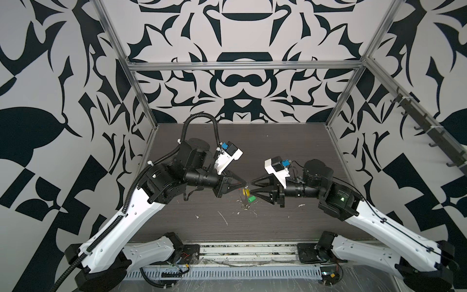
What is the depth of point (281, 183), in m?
0.51
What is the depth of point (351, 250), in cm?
58.7
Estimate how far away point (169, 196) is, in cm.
41.6
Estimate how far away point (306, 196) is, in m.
0.53
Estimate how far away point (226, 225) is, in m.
0.83
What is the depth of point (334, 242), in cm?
64.4
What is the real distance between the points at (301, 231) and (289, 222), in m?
0.06
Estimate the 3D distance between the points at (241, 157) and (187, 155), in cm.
16.0
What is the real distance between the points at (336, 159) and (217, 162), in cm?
84.7
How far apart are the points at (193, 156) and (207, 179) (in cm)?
8.6
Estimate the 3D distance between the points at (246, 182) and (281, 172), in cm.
12.1
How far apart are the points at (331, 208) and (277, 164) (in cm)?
17.5
